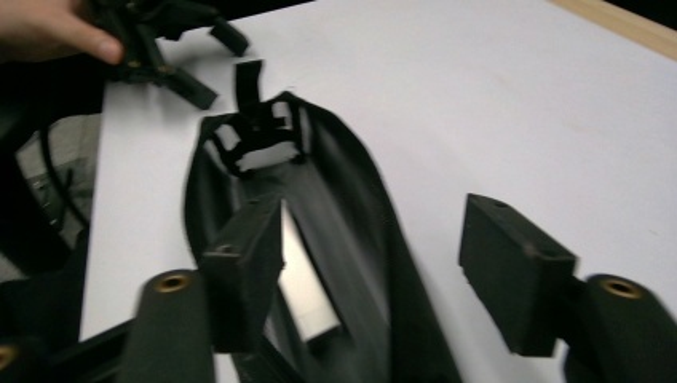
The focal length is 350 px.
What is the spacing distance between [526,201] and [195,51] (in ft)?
1.246

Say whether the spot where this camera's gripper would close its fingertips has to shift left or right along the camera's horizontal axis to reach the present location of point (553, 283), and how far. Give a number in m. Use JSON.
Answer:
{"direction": "right", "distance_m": 0.034}

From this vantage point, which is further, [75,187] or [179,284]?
[75,187]

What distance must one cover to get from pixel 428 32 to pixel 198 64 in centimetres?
26.0

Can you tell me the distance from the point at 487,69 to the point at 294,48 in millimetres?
206

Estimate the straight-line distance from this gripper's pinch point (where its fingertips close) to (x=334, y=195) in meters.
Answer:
0.128

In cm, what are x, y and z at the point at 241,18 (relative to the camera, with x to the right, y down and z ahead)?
(-13.6, -24.6, 49.1)

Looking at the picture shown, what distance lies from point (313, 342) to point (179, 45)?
15.44 inches

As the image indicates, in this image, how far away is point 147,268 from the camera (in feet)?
0.719

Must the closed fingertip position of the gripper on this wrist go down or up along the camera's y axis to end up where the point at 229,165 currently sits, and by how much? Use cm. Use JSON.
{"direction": "up", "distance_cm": 2.5}

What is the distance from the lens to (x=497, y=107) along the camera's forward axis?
29.6 cm

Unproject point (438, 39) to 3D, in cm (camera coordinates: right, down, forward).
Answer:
(11.0, -16.6, 37.8)

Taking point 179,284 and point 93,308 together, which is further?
point 93,308

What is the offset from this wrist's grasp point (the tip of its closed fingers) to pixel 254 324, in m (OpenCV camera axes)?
(-0.027, 0.022, -0.037)

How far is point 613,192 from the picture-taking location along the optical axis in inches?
9.06

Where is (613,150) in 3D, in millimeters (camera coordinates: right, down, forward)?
(203, -30, 254)

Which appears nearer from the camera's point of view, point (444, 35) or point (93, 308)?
point (93, 308)

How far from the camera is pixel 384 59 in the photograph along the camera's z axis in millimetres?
360

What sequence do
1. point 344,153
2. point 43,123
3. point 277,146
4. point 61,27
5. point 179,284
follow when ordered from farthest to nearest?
point 43,123 → point 61,27 → point 277,146 → point 344,153 → point 179,284

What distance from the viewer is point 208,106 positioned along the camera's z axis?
0.317 metres

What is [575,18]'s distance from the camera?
1.262ft

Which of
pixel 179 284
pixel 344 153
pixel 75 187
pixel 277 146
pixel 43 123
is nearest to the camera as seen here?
pixel 179 284

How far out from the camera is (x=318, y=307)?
0.612 ft

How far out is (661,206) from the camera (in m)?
0.220

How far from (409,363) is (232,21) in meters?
0.467

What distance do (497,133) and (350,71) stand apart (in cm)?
15.7

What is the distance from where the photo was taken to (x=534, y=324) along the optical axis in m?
0.073
